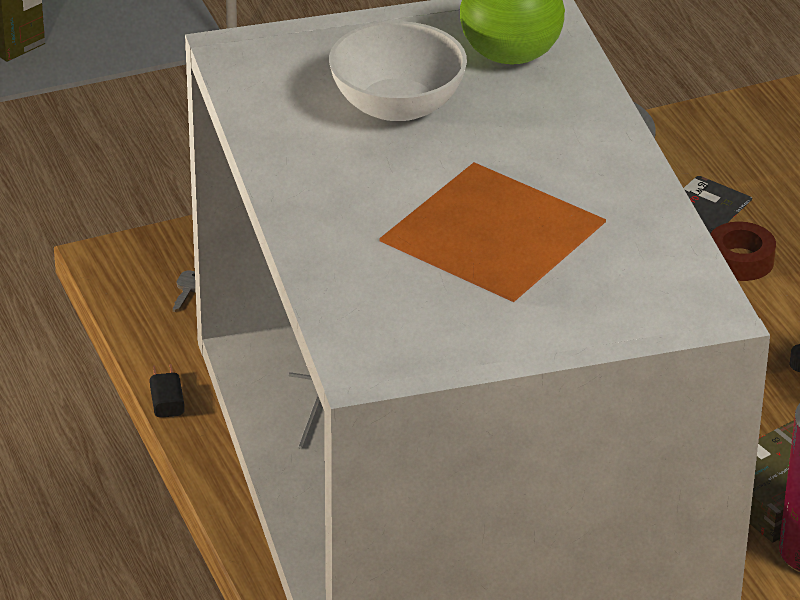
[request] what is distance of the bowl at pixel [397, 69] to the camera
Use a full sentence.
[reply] Along the camera's viewing axis, the bowl at pixel [397, 69] is 6.9 feet out.
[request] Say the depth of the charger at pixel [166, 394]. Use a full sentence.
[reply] Looking through the camera, the charger at pixel [166, 394] is about 7.4 feet away.
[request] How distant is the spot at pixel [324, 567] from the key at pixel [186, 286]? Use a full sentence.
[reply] The actual distance between the key at pixel [186, 286] and the spot at pixel [324, 567] is close to 1.2 feet.
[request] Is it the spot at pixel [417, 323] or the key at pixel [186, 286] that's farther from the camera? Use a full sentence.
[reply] As for the spot at pixel [417, 323] and the key at pixel [186, 286], the farther away is the key at pixel [186, 286].
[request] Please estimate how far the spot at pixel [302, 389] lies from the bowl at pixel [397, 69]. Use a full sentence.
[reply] The vector from the spot at pixel [302, 389] to the bowl at pixel [397, 69] has a length of 0.9 feet.
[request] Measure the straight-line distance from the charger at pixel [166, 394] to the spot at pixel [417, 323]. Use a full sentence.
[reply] The vector from the charger at pixel [166, 394] to the spot at pixel [417, 323] has a length of 1.3 feet.
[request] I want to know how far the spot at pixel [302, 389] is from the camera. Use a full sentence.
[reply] The distance from the camera to the spot at pixel [302, 389] comes out to 7.4 feet.
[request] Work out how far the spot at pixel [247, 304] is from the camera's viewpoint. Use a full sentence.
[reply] The camera is separated from the spot at pixel [247, 304] by 7.6 feet.
